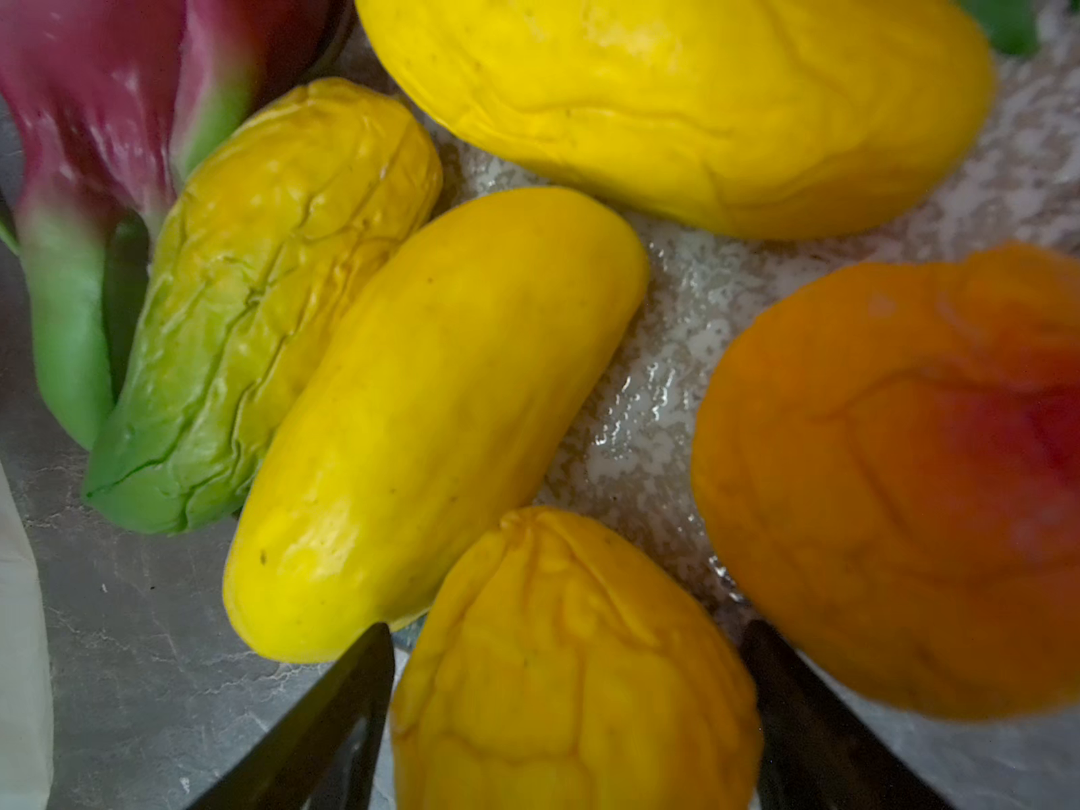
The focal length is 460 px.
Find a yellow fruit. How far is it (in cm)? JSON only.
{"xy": [758, 119], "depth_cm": 7.5}
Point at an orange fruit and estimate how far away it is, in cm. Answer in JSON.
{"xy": [956, 437], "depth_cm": 5.1}
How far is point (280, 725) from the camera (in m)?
0.068
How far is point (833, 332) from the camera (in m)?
0.062
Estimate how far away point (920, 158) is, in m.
0.080
